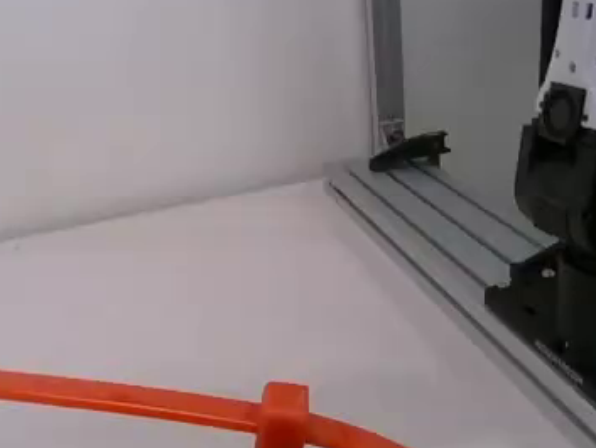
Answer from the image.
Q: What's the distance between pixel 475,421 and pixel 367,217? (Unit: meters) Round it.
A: 0.34m
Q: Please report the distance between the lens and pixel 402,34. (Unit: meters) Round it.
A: 0.87m
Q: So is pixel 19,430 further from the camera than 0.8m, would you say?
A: no
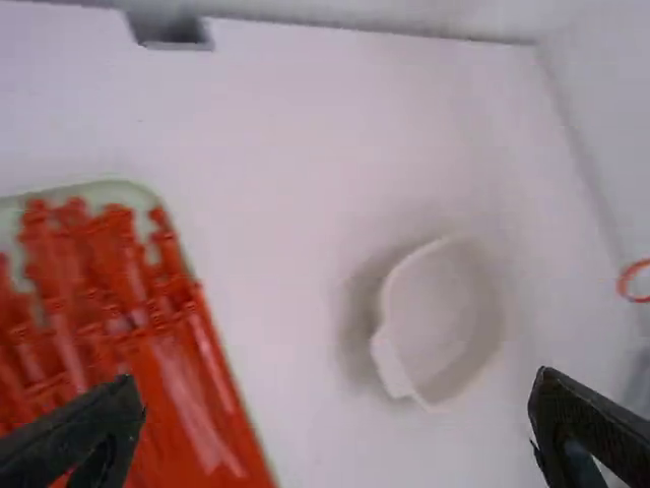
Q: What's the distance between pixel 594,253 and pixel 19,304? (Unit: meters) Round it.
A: 0.87m
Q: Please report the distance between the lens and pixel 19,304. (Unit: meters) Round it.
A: 0.21m
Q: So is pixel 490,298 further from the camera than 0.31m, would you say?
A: yes
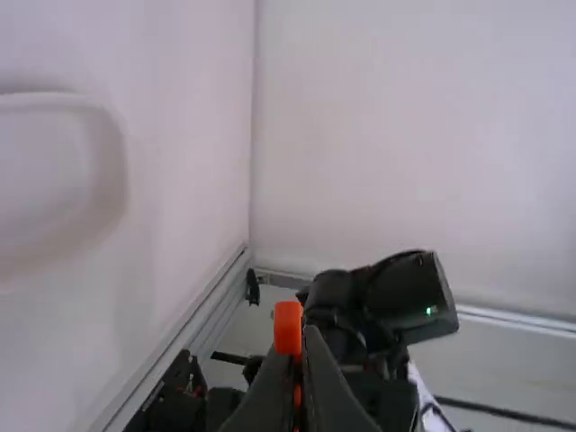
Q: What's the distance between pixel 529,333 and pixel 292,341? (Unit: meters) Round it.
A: 1.08m
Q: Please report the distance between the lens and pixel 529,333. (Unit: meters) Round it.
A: 0.92m
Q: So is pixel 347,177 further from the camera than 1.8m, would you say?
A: no
